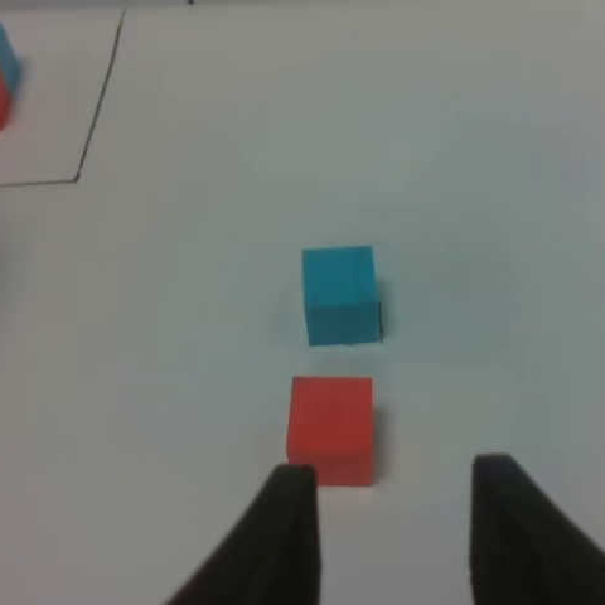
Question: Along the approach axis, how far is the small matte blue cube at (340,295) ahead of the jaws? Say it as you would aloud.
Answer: Two hundred eighty-six millimetres

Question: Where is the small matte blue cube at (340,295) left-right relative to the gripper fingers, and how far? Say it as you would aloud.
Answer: Left by twelve millimetres

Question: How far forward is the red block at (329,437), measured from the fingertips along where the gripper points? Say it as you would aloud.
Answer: Two hundred thirteen millimetres

